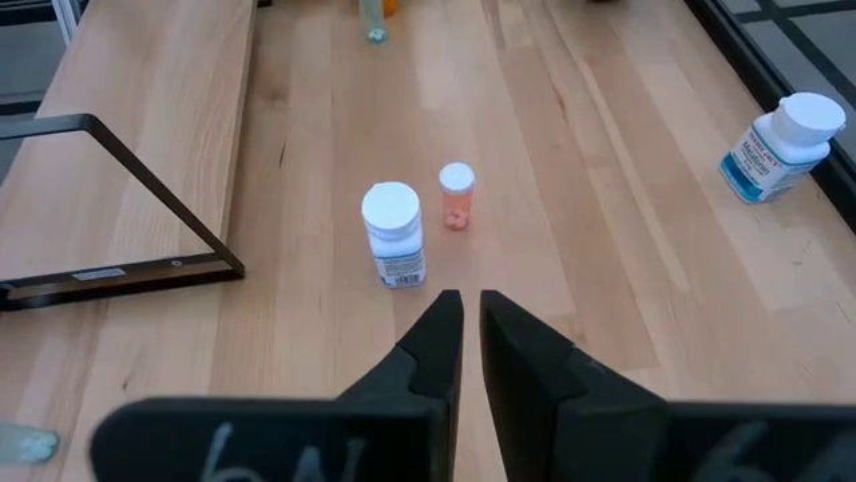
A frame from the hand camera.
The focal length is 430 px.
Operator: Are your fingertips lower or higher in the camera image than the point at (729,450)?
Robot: Higher
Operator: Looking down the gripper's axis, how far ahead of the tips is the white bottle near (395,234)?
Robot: 17.3 cm
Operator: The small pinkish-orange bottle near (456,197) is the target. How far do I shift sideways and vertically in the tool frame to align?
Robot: Right by 1.1 cm / down by 3.2 cm
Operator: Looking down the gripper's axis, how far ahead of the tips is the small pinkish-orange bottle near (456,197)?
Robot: 22.6 cm
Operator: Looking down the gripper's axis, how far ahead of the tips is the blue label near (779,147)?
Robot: 23.9 cm
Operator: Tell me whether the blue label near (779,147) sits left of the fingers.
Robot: No
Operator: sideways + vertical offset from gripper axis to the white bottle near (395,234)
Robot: Left by 3.3 cm / down by 4.3 cm
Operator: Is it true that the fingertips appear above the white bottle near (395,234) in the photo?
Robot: No
